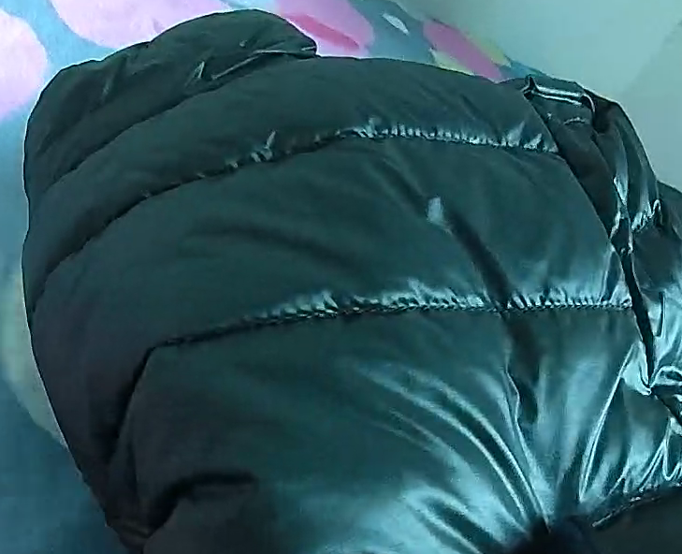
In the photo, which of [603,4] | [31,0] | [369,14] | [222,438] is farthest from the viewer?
[603,4]

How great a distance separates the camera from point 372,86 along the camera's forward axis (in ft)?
0.429

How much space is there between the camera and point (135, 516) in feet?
0.313

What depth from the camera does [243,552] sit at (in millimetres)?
77

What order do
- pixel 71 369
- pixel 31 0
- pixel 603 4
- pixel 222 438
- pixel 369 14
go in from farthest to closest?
pixel 603 4 > pixel 369 14 > pixel 31 0 > pixel 71 369 > pixel 222 438

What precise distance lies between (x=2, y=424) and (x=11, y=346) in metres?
0.032

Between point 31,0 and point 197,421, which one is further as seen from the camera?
point 31,0

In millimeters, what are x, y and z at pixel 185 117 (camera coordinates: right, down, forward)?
(-36, -38, 127)

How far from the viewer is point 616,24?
0.818 m

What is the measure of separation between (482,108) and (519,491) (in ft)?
0.299

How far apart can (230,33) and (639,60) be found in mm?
980

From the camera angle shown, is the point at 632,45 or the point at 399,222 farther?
the point at 632,45

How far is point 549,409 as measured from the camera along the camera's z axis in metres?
0.105

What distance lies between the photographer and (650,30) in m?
0.842

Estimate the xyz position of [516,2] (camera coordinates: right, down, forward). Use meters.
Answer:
(0.242, -0.409, 0.747)

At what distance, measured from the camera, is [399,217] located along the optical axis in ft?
0.358

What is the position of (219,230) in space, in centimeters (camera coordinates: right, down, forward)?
(-2.2, -0.9, 10.5)

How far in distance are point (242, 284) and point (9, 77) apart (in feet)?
0.896

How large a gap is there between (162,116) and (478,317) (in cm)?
8.8

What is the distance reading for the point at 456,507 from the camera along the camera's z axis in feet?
0.293

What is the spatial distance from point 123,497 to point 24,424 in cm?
9.6

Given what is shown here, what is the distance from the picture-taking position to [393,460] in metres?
0.088

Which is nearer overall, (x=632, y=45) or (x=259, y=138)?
(x=259, y=138)
